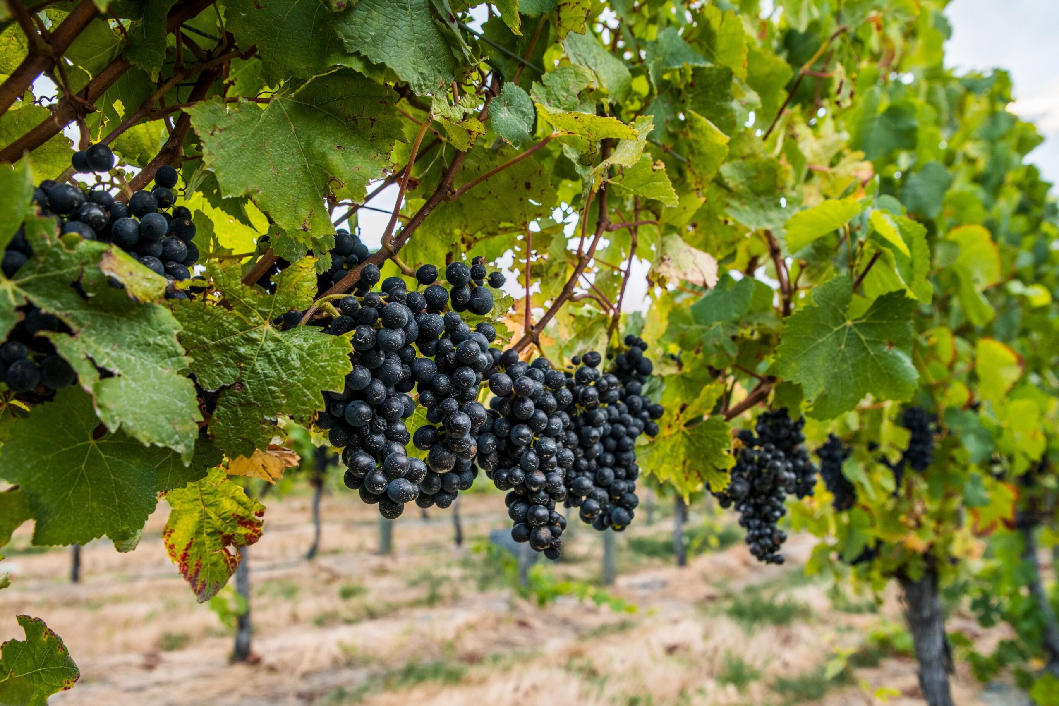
the red-spotted leaf at pixel 210,530 - width ... 60 millimetres
the brown vine branch at pixel 573,276 range from camera ... 603 millimetres
the bunch of grapes at pixel 390,383 length ... 132 millimetres
the green grape leaf at pixel 301,148 width (real) ... 113 millimetres
the bunch of grapes at pixel 390,383 - width ... 88 millimetres
camera range to the vineyard post at pixel 244,609 ... 3348 millimetres
